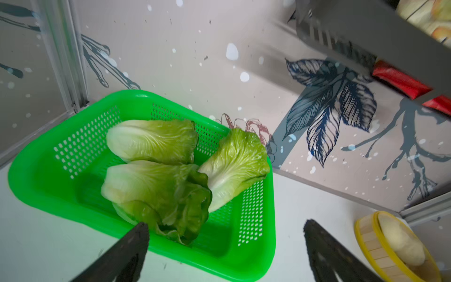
How far should the hand move laterally to line up with the green basket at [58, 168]?
1: left by 26.1 cm
2: right by 26.1 cm
1

By how much should the gripper move forward to bring its tips level with the green basket?
1: 112.8 cm
2: 27.9 cm
3: 56.1 cm
4: 13.9 cm
4

